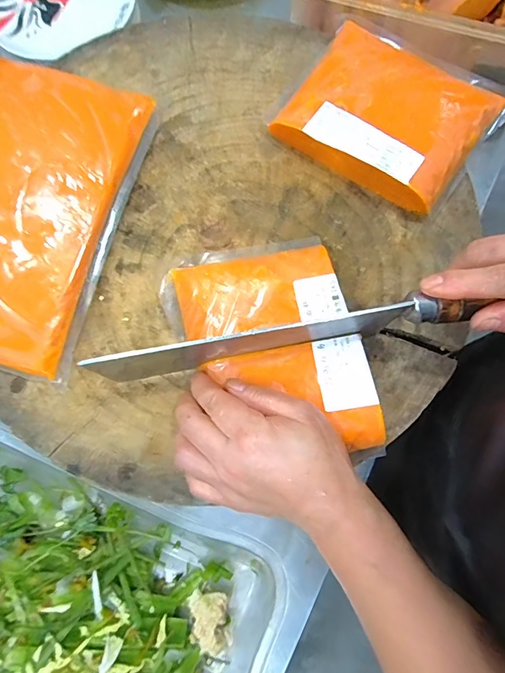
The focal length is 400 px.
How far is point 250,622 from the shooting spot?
0.364 m

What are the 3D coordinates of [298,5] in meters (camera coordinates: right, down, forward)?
(0.049, -0.350, 0.412)

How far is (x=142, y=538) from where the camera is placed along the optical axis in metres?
0.369

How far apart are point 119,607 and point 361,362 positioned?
11.51 inches

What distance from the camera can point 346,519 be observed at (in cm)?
24.1

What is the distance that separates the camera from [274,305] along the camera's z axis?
0.303m

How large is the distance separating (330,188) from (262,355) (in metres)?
0.173

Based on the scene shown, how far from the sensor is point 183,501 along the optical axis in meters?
0.296

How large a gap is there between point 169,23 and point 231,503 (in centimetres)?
44.6

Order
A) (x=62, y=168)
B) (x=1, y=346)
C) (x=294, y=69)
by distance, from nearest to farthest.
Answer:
(x=1, y=346)
(x=62, y=168)
(x=294, y=69)

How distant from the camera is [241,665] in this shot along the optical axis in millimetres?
351

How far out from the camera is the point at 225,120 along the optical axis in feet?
1.231

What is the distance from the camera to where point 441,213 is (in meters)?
0.350

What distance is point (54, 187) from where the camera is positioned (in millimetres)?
329

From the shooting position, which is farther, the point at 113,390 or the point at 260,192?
the point at 260,192

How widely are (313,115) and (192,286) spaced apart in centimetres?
18.4

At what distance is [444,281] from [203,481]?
0.652 ft

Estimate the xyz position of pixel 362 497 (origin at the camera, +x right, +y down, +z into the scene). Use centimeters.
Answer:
(6.8, 9.8, 24.6)

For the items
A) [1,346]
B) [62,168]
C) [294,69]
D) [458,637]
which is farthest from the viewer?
[294,69]

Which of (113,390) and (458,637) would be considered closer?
(458,637)

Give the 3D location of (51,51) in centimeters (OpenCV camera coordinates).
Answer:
(-22.9, -32.5, 44.9)

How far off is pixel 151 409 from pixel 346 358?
0.154 meters

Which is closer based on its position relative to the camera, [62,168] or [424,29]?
[62,168]
